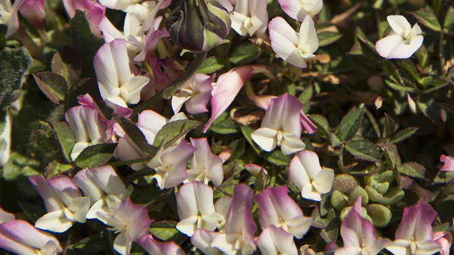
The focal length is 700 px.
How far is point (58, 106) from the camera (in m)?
0.146
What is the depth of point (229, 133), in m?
0.142
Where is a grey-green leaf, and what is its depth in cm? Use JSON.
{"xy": [10, 74], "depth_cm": 14.1}
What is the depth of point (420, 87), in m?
0.143
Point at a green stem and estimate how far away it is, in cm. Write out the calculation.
Location: (173, 84)
Edge pixels: (130, 118), (207, 53)
Size in pixels = sqrt((207 - 130)^2 + (118 - 53)^2) = 101 px
Physical size ≈ 1.8 cm
Distance from the camera = focal length * physical size / size in pixels = 700 * 1.8 / 101 = 12.5 cm
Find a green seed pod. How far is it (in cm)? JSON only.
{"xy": [196, 18], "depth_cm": 11.4}
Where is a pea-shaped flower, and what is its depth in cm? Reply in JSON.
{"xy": [400, 39], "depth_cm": 13.3}
